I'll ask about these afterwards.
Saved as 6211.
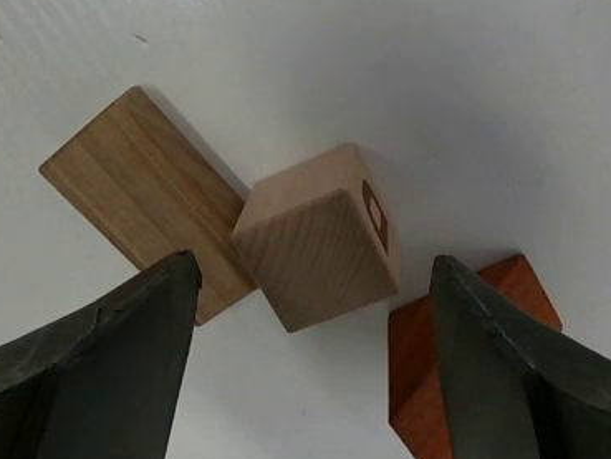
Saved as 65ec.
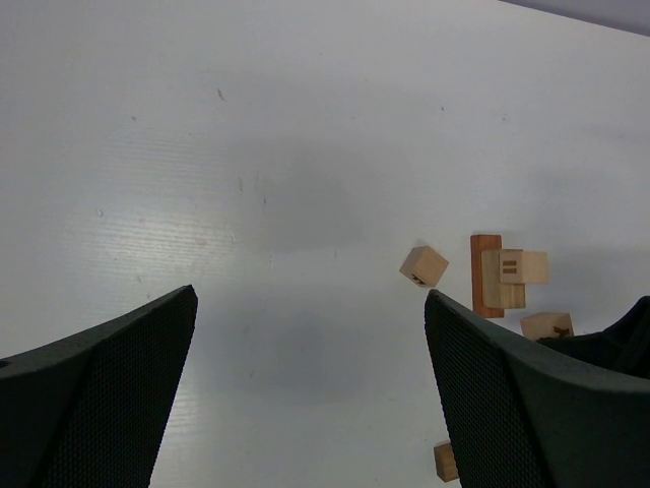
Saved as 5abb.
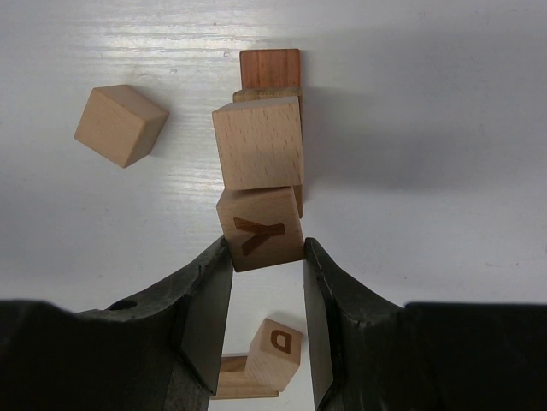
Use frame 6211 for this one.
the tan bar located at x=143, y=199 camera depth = 164 millimetres.
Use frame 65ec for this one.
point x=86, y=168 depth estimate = 341 millimetres.
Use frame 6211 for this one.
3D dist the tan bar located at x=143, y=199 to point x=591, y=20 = 116 millimetres.
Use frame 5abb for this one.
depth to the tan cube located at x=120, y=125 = 168 millimetres.
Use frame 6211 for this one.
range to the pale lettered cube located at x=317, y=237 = 141 millimetres.
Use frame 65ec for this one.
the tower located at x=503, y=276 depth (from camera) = 386 millimetres.
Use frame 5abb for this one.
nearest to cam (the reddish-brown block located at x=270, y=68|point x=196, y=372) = Point x=196, y=372.
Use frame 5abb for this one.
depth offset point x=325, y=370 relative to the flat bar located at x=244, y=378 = -175 millimetres.
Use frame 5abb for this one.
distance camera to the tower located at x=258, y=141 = 119 millimetres.
